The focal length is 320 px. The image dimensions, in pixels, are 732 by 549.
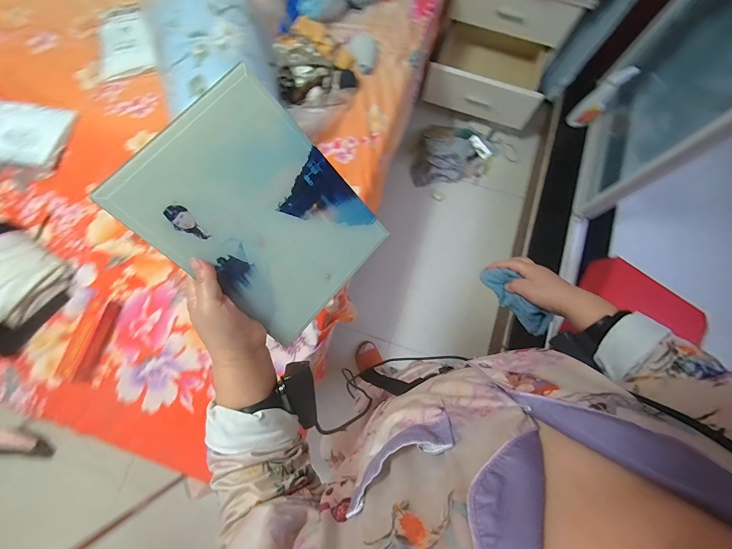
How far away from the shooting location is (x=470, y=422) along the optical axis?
0.254m

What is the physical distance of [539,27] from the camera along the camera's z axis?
122.1 cm

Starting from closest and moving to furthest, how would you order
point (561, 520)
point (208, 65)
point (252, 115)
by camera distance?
point (561, 520) → point (252, 115) → point (208, 65)

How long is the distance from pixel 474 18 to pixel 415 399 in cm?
162.2

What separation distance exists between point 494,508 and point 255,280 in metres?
0.296

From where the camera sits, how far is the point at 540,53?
132.6cm

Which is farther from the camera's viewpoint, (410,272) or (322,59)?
(410,272)

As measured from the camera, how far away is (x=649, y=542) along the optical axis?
0.147 meters

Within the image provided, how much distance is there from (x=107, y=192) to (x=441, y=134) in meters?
1.458

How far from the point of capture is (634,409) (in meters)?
0.225

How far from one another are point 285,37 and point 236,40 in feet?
0.804

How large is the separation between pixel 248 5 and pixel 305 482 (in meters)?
1.137

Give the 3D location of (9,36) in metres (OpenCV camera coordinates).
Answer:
(-1.141, -0.762, 1.026)

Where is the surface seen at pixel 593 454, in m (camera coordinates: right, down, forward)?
(0.139, 0.110, 0.197)

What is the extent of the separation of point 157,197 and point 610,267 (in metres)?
1.400

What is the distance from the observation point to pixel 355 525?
227 millimetres

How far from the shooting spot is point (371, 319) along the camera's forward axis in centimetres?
133.5

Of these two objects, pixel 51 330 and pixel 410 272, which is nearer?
pixel 51 330

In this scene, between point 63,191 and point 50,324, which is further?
point 63,191

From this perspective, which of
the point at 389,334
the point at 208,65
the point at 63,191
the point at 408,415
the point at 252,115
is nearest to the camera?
the point at 408,415

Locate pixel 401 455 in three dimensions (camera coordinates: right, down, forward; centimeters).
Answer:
(2.8, 14.5, 25.7)

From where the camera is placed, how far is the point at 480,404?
0.271 meters

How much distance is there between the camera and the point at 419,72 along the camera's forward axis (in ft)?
4.158
